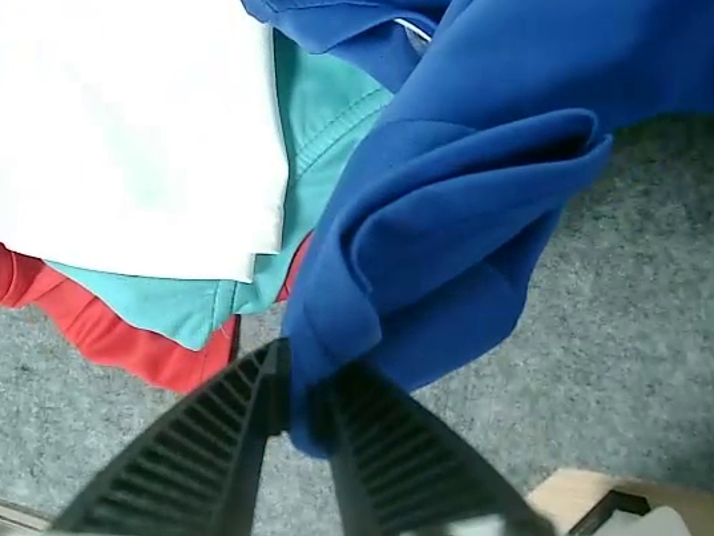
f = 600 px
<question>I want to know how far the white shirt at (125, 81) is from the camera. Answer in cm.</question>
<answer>24.1 cm</answer>
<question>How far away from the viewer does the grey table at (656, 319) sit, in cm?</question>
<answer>23.9 cm</answer>
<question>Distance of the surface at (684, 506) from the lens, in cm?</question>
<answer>24.5 cm</answer>
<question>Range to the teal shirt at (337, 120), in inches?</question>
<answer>9.7 in</answer>
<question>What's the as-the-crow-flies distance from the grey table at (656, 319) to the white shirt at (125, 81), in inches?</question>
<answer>9.1 in</answer>
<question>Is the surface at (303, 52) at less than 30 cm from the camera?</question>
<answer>Yes</answer>
